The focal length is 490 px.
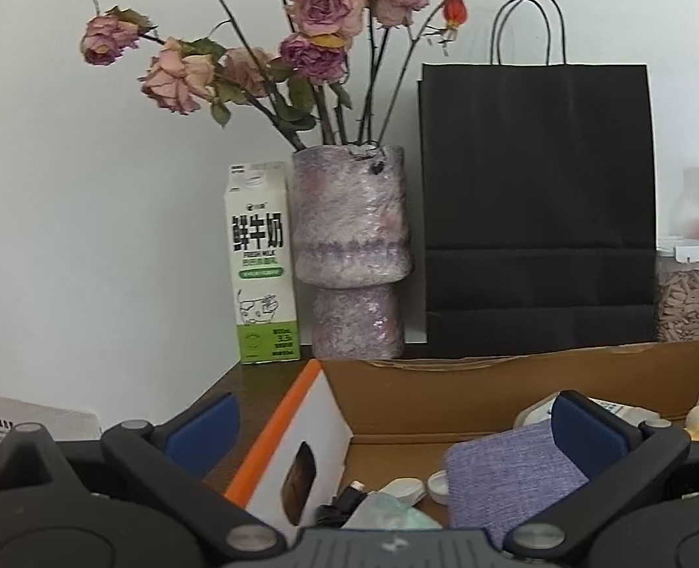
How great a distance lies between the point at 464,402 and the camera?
35.2cm

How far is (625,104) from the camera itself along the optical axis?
1.421ft

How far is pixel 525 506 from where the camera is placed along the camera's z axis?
0.672 ft

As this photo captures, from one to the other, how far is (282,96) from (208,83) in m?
0.087

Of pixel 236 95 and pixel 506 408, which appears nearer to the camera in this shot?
pixel 506 408

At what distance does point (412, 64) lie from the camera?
567 mm

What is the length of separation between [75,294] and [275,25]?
533mm

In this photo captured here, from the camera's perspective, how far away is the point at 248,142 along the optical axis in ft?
2.093

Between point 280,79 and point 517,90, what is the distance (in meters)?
0.257

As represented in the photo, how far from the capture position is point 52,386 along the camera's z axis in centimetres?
79.1

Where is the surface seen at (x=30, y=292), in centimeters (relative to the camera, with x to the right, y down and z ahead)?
(-58.8, 1.8, 76.2)

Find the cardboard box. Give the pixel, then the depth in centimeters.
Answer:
[519, 384], 34.2 centimeters

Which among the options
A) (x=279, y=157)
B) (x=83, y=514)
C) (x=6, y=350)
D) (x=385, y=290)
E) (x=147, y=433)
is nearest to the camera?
(x=83, y=514)

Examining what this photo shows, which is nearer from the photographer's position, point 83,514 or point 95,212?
point 83,514

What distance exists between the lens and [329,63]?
0.419m

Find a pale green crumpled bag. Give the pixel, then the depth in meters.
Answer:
(390, 515), 0.191 meters

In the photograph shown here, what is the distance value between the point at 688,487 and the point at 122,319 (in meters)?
0.782

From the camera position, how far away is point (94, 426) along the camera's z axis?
779 millimetres

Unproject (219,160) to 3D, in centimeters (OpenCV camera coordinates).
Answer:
(-18.3, -17.0, 65.0)
